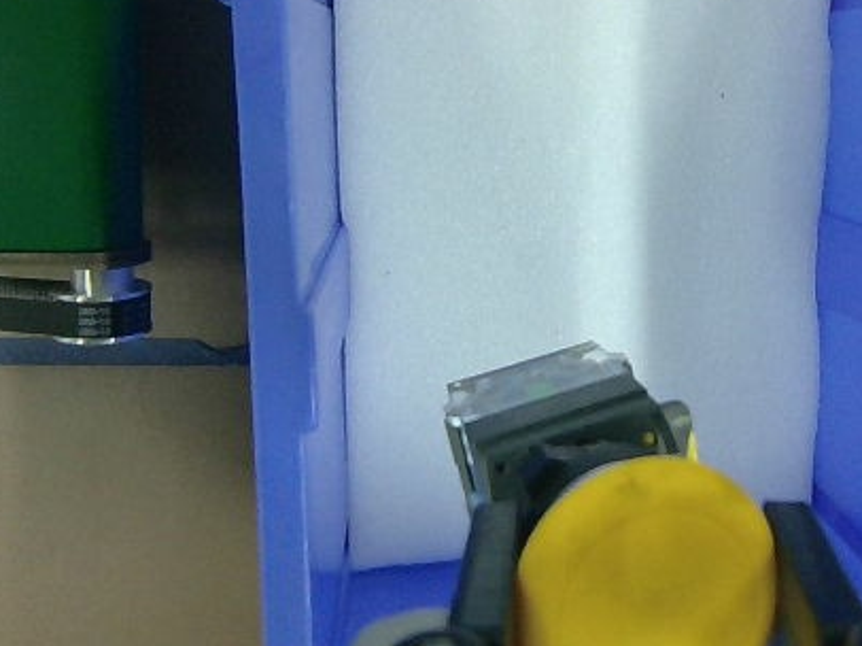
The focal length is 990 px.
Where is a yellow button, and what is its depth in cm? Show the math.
Position in the image: (644, 576)
Endpoints: (519, 586), (773, 586)
Size in the image = 773 − 519 = 254 px
Actual size ≈ 3.5 cm
Distance = focal length × actual size ÷ size in the image = 990 × 3.5 ÷ 254 = 13.6 cm
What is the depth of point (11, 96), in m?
0.276
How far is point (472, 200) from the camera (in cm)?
34.0
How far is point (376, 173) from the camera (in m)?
0.333
